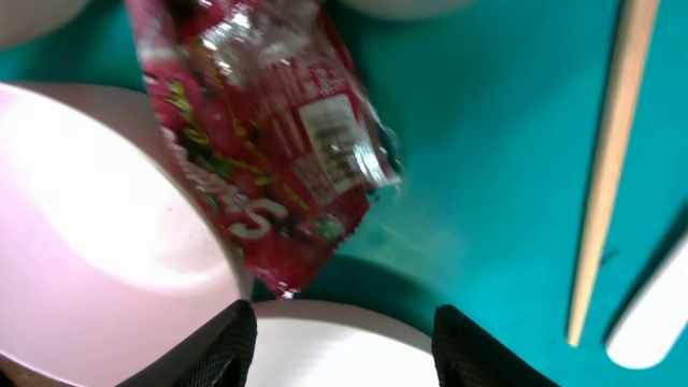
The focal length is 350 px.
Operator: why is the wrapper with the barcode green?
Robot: It isn't green, the wrapper is dark red.
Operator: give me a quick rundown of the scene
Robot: A shiny wrapper with a barcode lies on a teal surface among several pale, rounded bowl- or cup-like items. A thin wooden stick and a white rounded-end piece are on the right. The dark gripper fingers show at the bottom edge.
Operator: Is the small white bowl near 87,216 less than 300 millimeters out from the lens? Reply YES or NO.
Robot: YES.
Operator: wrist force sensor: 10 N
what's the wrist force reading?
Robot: 10 N
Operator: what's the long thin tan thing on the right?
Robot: a wooden stick, looks like a chopstick
